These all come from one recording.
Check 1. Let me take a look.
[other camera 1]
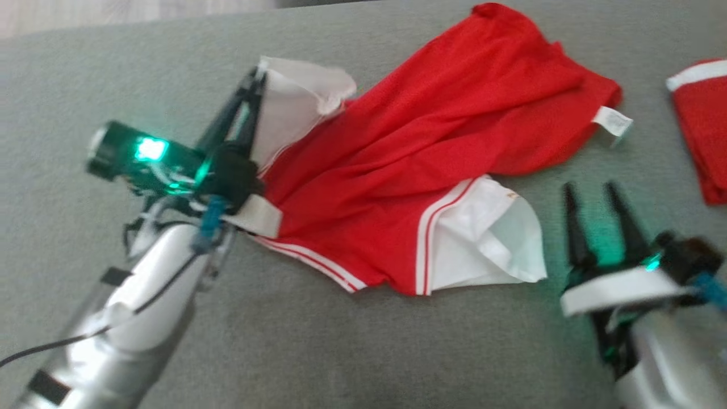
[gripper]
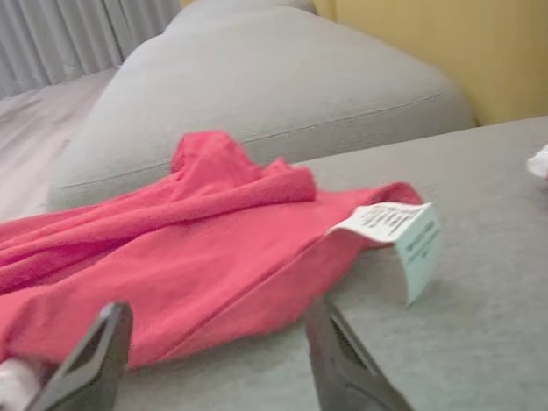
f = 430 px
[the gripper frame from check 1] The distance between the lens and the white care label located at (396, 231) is 16.8 centimeters.
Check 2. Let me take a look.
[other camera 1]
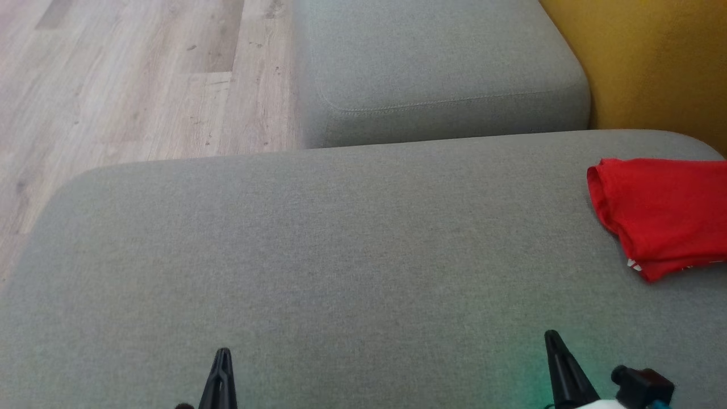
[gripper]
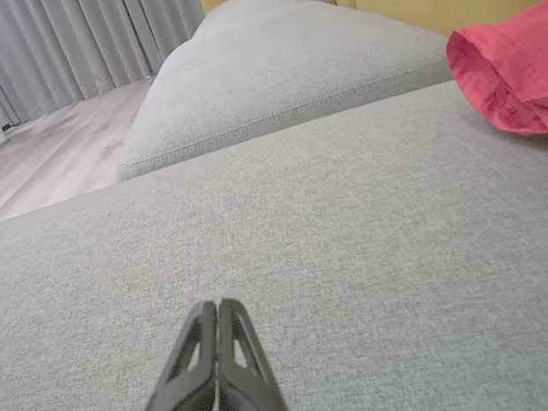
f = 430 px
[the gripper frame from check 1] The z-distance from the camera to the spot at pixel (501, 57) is 53.3 centimeters.
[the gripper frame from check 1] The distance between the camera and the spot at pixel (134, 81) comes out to 81.1 centimeters.
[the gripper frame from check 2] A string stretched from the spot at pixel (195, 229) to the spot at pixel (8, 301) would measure 13.8 centimeters.
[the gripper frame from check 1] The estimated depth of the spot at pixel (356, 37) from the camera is 78.6 centimeters.
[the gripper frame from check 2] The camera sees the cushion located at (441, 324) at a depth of 17.5 centimeters.
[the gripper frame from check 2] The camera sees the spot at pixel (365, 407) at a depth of 15.1 centimeters.
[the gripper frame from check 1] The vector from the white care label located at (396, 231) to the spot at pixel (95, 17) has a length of 367.5 centimeters.
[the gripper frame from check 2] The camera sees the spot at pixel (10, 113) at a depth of 364.1 centimeters.
